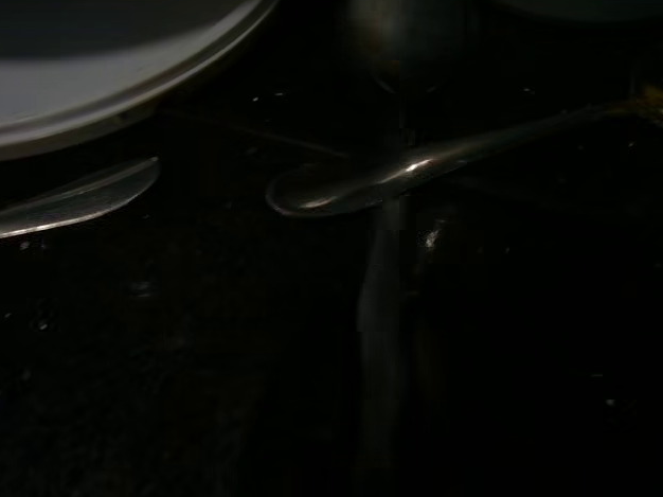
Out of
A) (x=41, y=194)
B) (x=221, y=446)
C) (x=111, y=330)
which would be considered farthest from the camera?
(x=41, y=194)

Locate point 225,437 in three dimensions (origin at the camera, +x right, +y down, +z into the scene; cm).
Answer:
(-1.8, 3.3, 7.6)

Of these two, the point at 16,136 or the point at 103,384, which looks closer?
the point at 103,384

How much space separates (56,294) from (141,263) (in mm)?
21

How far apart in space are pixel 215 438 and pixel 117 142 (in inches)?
3.65

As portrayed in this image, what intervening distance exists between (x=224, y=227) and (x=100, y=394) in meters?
0.048

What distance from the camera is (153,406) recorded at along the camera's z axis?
81mm

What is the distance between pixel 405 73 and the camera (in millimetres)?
123

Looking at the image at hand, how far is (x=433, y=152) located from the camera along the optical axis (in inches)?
4.38

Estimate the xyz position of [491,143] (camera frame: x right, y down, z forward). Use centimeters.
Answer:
(4.2, -2.8, 11.4)

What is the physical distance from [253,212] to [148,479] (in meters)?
0.064

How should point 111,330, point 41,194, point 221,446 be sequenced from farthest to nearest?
point 41,194 > point 111,330 > point 221,446

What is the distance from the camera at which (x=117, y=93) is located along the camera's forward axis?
12.7cm

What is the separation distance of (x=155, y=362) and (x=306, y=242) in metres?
0.042

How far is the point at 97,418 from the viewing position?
3.22 inches

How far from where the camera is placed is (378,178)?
0.362 feet

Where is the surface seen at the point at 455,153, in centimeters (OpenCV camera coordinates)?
(3.2, -2.5, 11.2)

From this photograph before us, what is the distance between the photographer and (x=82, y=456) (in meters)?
0.078

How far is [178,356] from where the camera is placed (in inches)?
3.44

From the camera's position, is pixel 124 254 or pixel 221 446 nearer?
pixel 221 446

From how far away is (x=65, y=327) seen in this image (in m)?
0.100
